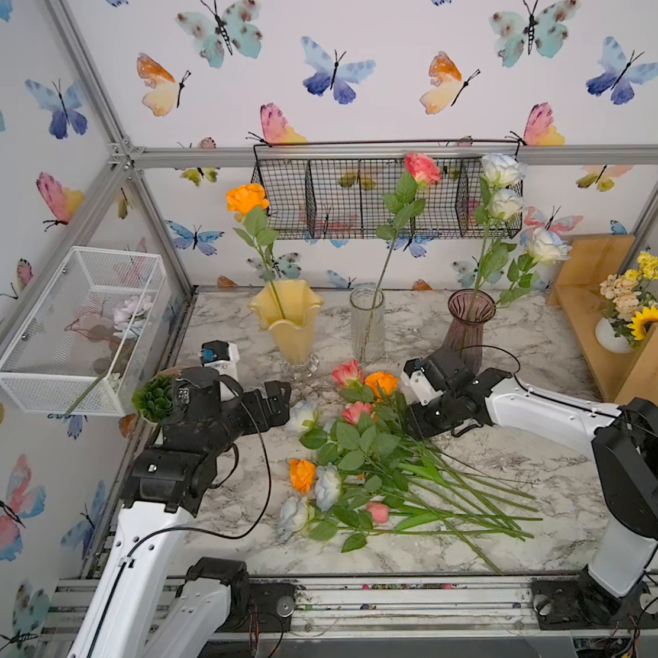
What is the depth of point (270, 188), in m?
0.994
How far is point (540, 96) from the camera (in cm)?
89.3
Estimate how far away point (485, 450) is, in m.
0.940
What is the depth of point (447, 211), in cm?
103.3
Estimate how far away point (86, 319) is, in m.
0.762
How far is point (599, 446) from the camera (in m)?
0.482
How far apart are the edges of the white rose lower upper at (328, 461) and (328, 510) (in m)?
0.088
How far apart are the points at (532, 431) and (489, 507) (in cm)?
32.6
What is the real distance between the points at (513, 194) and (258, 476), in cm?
74.8
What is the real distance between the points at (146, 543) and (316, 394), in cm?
58.5
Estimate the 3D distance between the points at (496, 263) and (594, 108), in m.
0.372
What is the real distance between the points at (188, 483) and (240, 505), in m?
0.419
